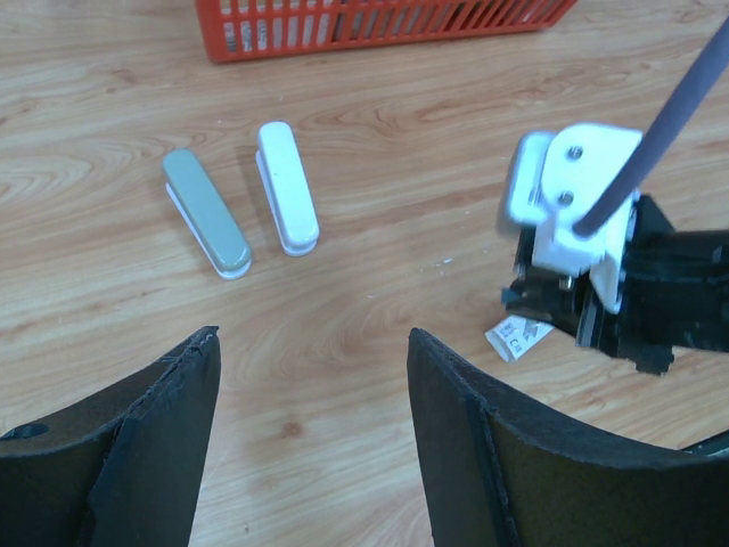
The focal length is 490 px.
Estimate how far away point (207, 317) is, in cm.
39.4
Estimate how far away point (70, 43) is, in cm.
45.9
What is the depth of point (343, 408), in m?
0.386
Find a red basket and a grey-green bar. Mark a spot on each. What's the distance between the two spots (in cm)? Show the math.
Red basket: at (253, 29), depth ≈ 42.8 cm
Grey-green bar: at (196, 196), depth ≈ 37.6 cm
Difference in the image plane ≈ 16.0 cm
Depth difference = 42.8 - 37.6 = 5.2 cm
Total distance = √(difference in the image plane² + depth difference²) = √(16.0² + 5.2²) = 16.8 cm
